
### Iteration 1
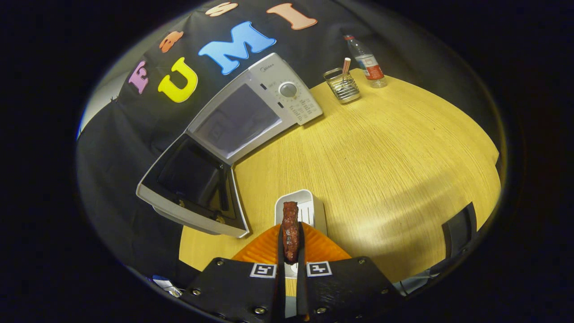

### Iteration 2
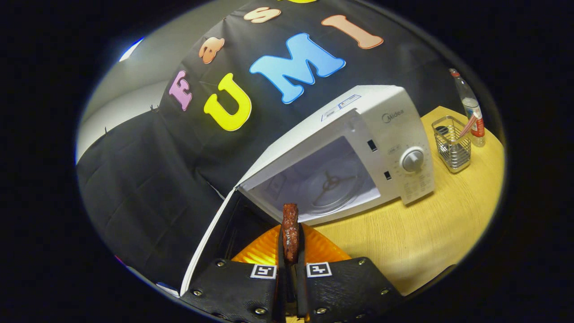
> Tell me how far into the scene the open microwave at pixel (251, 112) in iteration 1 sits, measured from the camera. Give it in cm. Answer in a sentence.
The camera is separated from the open microwave at pixel (251, 112) in iteration 1 by 37.1 centimeters.
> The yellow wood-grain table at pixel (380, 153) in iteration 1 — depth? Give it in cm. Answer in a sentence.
Looking through the camera, the yellow wood-grain table at pixel (380, 153) in iteration 1 is about 21.6 centimeters away.
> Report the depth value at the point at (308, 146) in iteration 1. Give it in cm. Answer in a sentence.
From where the picture was taken, the point at (308, 146) in iteration 1 is about 33.4 centimeters away.
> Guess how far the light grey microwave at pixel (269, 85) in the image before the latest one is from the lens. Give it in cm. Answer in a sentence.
From where the picture was taken, the light grey microwave at pixel (269, 85) in the image before the latest one is about 27.9 centimeters away.
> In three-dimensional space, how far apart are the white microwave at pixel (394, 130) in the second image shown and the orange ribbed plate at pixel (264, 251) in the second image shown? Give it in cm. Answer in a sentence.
The Euclidean distance from the white microwave at pixel (394, 130) in the second image shown to the orange ribbed plate at pixel (264, 251) in the second image shown measures 19.3 centimeters.
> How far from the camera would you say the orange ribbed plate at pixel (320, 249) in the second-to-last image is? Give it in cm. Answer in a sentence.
Along the camera's viewing axis, the orange ribbed plate at pixel (320, 249) in the second-to-last image is 9.1 centimeters out.
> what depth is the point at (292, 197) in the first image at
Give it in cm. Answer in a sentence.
The camera sees the point at (292, 197) in the first image at a depth of 23.1 centimeters.
